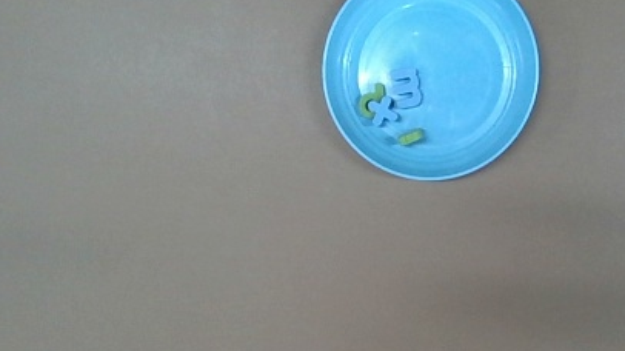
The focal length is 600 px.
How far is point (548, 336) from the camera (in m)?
0.614
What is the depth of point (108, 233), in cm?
60.4
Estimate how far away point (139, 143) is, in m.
0.589
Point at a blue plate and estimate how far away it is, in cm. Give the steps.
Position in the image: (430, 60)
Opposite edges: (324, 70), (538, 70)
Size in the image = 538 − 324 = 214 px
Actual size ≈ 19.9 cm
Depth = focal length × actual size / size in the image = 600 × 19.9 / 214 = 55.8 cm
